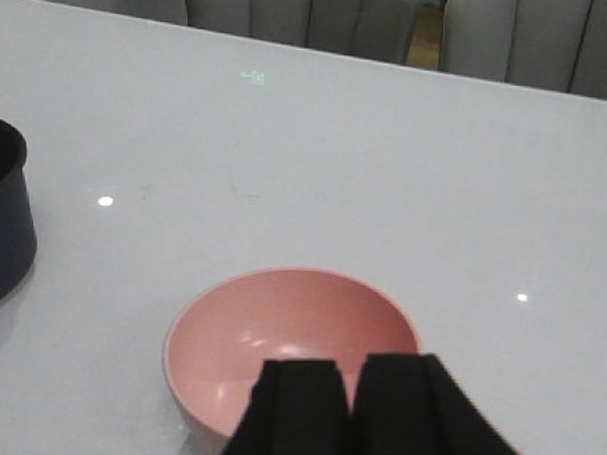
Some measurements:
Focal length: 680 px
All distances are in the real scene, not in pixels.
(1) What distance separates pixel (x=50, y=393) from pixel (x=263, y=404)? A rough figure will do.
Solution: 13 inches
(2) Is pixel (x=250, y=50) farther from the camera than pixel (x=263, y=404), or is it the other way around?
Solution: pixel (x=250, y=50)
(3) Check whether the distance from the camera to pixel (x=281, y=280) exceeds 30 inches. Yes or no?
Solution: no
(4) Find the distance between pixel (x=50, y=393) and the camera. A rough figure will do.
Solution: 16 inches
(5) 72 inches — is pixel (x=275, y=95) closer than that to the camera? Yes or no?
Solution: yes
